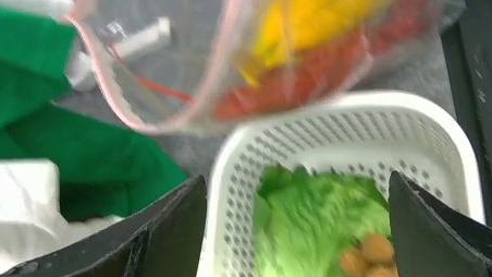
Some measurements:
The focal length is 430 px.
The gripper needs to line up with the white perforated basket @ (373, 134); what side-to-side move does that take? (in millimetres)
right: 72 millimetres
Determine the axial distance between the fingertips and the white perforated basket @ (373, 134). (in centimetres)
18 centimetres
